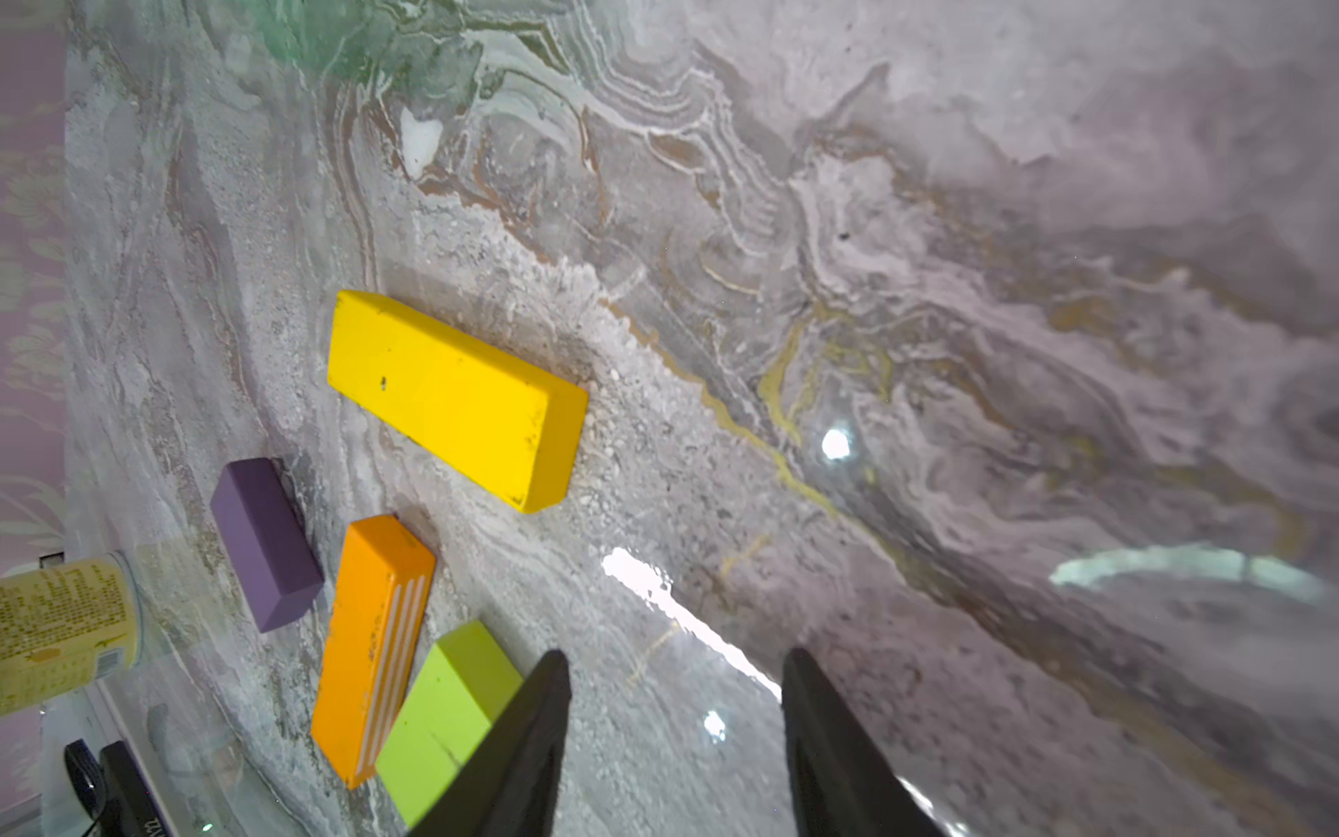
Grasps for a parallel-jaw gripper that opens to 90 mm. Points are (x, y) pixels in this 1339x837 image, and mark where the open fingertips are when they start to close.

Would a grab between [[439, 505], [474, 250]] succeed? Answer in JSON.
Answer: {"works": true}

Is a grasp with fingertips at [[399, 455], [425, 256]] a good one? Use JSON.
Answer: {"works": true}

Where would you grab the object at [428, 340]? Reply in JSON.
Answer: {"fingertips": [[441, 472], [473, 290]]}

